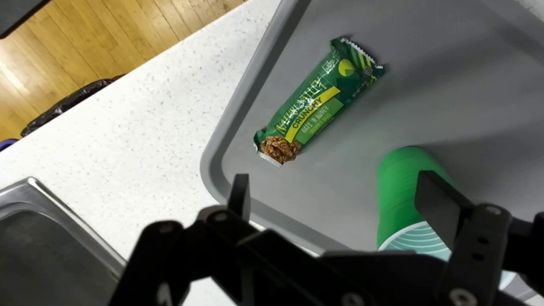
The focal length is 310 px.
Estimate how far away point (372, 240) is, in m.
0.39
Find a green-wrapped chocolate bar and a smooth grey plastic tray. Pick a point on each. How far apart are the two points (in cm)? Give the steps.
Green-wrapped chocolate bar: pixel (346, 72), depth: about 25.4 cm
Smooth grey plastic tray: pixel (454, 103), depth: about 27.4 cm
Offset in the image plane: about 10.1 cm
Depth offset = 27.4 - 25.4 = 2.0 cm
Total distance = sqrt(offset in the image plane^2 + depth offset^2) = sqrt(10.1^2 + 2.0^2) = 10.3 cm
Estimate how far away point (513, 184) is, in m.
0.30
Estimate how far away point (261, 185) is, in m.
0.36
